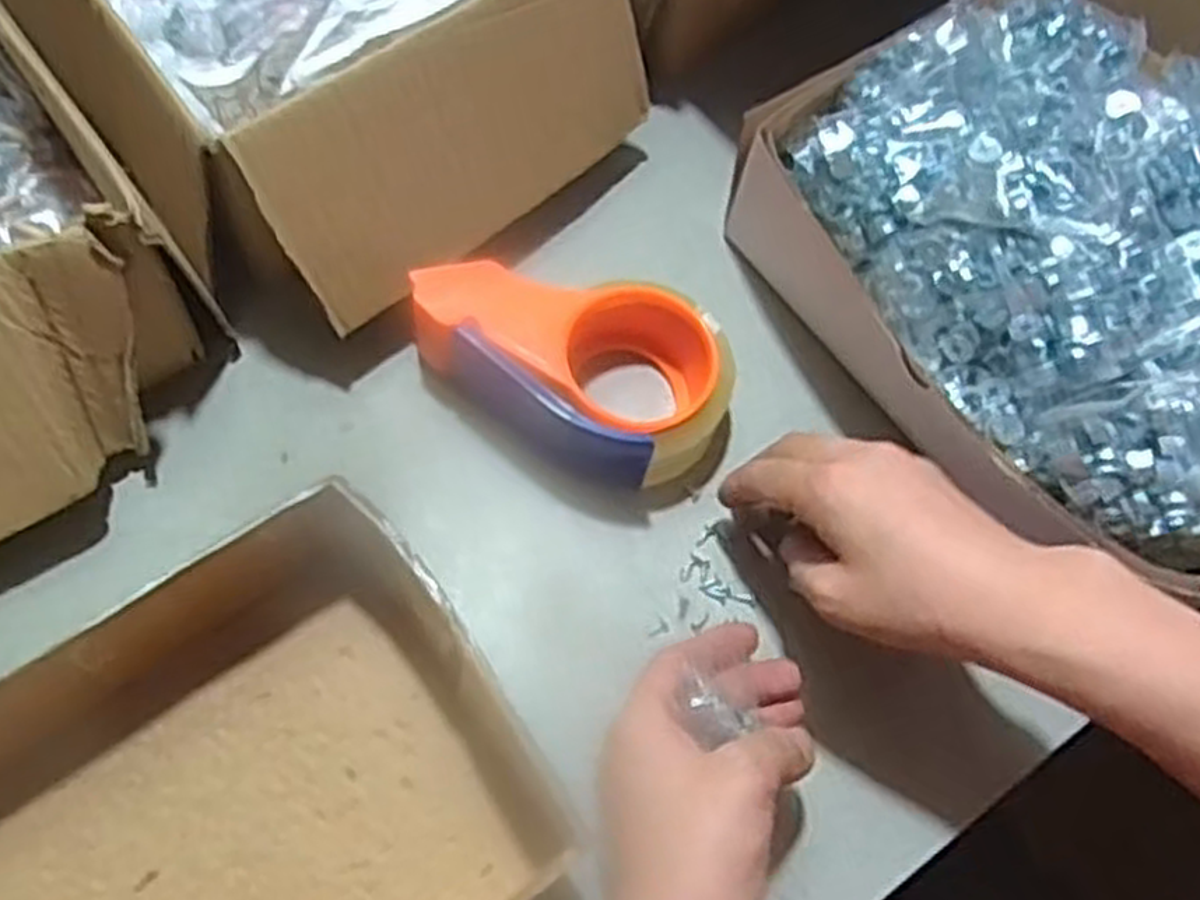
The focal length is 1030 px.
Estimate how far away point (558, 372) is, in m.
0.500
